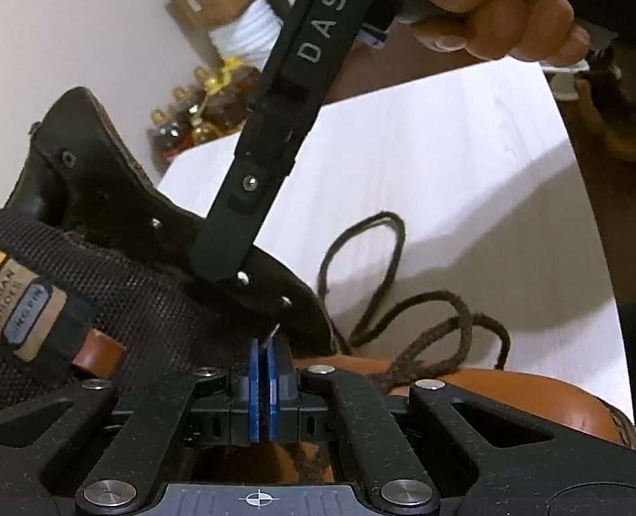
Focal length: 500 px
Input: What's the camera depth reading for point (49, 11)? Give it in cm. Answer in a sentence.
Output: From where the picture was taken, point (49, 11) is about 133.2 centimeters away.
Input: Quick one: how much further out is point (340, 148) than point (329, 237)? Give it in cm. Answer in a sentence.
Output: The front-to-back separation from point (329, 237) back to point (340, 148) is 6.6 centimeters.
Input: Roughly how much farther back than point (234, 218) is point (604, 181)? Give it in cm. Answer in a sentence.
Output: Point (604, 181) sits deeper in the scene than point (234, 218), by 91.4 centimeters.
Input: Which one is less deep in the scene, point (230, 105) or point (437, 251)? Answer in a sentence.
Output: Depth-wise, of point (230, 105) and point (437, 251), the nearer is point (437, 251).
